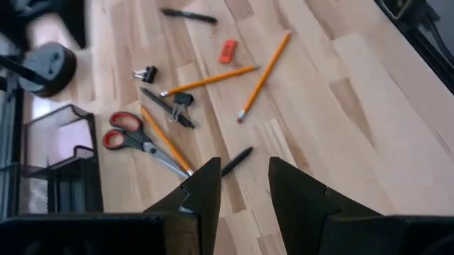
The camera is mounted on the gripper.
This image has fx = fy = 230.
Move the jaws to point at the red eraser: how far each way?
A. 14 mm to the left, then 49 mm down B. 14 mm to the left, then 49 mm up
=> B.
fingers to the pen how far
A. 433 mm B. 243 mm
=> B.
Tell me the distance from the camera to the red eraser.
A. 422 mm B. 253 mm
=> A.
